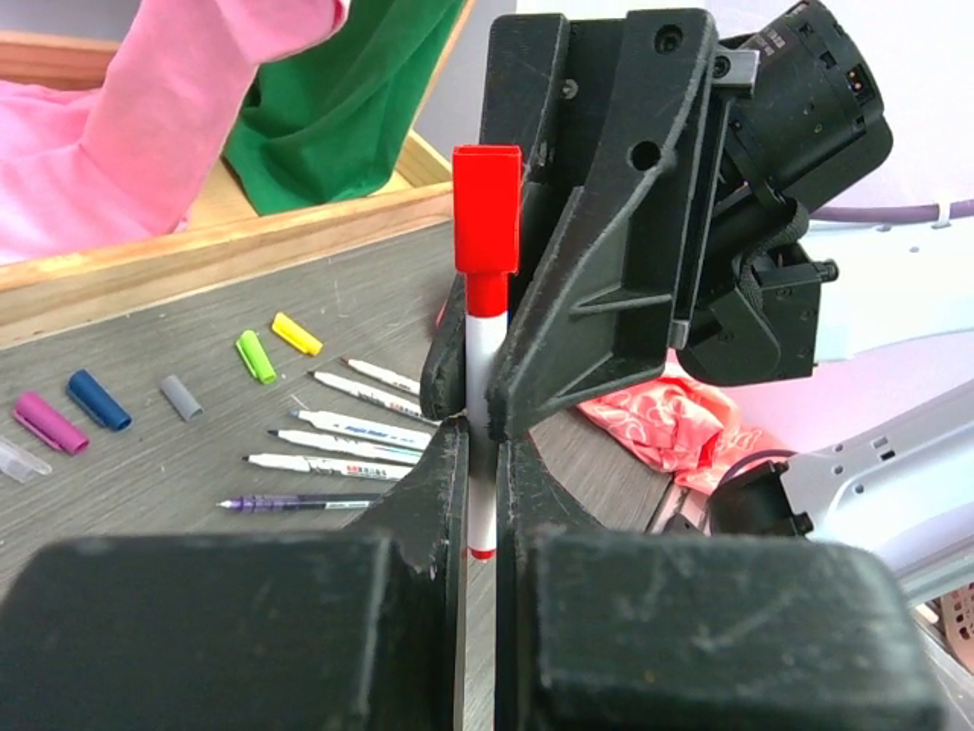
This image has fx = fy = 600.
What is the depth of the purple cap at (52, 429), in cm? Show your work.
True size ~ 4.2 cm
Opposite edges: (19, 400), (79, 452)
Apparent size = sqrt((79 - 19)**2 + (452 - 400)**2) = 79 px
Distance = focal length * true size / apparent size = 600 * 4.2 / 79 = 31.9 cm
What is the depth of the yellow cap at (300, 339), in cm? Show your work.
True size ~ 4.1 cm
Opposite edges: (274, 320), (318, 353)
Apparent size = sqrt((318 - 274)**2 + (353 - 320)**2) = 55 px
Distance = focal length * true size / apparent size = 600 * 4.1 / 55 = 44.7 cm
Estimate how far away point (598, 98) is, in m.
0.168
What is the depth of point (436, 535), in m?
0.078
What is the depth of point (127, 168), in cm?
39.3
